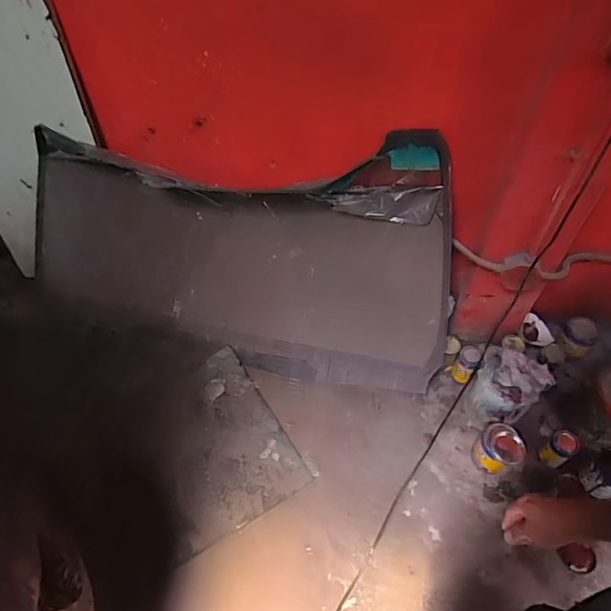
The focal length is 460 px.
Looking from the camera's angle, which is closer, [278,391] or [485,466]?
[485,466]

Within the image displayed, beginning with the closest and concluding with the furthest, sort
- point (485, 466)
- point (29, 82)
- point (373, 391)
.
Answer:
point (29, 82) → point (485, 466) → point (373, 391)

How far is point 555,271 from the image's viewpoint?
142.1 centimetres

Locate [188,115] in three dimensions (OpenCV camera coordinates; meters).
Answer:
(-0.323, -0.523, 1.266)

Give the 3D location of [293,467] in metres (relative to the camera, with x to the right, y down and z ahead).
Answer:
(-0.035, 0.484, 1.377)

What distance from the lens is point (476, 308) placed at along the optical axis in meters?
1.512

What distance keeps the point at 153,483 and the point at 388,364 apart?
0.800 meters

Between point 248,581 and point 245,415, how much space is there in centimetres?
45.9

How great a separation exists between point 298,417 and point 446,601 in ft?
2.059

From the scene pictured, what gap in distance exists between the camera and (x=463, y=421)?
146.6cm

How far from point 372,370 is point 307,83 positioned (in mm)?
867

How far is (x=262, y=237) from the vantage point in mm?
1458

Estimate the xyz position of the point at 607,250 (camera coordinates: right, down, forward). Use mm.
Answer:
(932, -170, 1419)

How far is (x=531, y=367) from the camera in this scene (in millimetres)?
1320

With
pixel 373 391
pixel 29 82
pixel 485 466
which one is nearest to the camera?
pixel 29 82

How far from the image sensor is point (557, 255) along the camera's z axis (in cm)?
136.3

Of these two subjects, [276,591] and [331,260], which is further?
[331,260]

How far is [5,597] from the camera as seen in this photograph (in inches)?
25.50

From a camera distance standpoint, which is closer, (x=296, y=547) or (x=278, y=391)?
(x=296, y=547)

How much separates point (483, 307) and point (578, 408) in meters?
0.434

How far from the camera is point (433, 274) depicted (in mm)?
1419

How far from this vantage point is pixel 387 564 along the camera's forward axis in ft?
3.991

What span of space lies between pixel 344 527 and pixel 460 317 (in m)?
0.771
